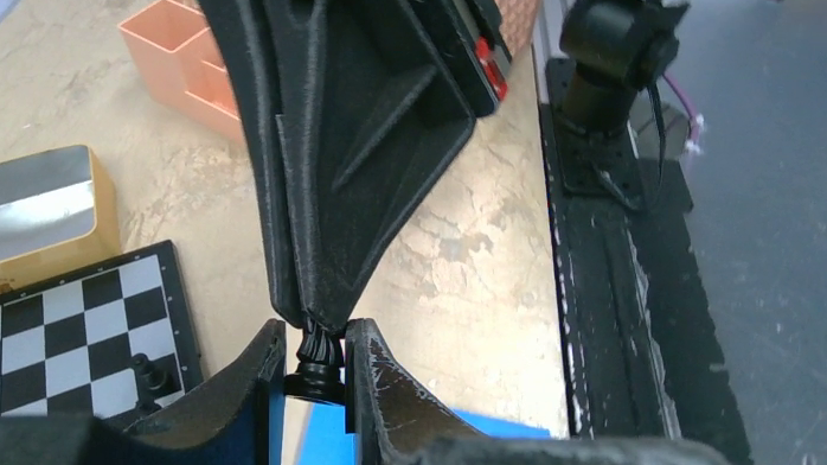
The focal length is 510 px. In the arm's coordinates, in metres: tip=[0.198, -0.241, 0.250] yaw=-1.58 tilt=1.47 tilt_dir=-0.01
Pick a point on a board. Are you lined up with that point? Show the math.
Board: at (26, 354)
Where the gripper would land if lowered vertically: (326, 331)
Error right in the image: about -0.257 m
Error up in the image: about 0.097 m, ignoring height (the point only appears below the landing spot because of the viewpoint)
Image right, in the arm's axes = (cos(yaw), sin(yaw)) = (cos(-1.58), sin(-1.58)) = (-0.009, -1.000)
Image up, in the arm's axes = (-sin(yaw), cos(yaw)) = (1.000, -0.009)
Move = error right * image right + error up * image up = -0.257 * (-0.009, -1.000) + 0.097 * (1.000, -0.009) = (0.099, 0.256) m
Goal = tip + move = (0.198, -0.241) + (0.099, 0.256) = (0.297, 0.015) m
Length of the move = sqrt(0.099^2 + 0.256^2) = 0.274 m
Lined up (within 0.02 m)? 0.274 >= 0.02, so no
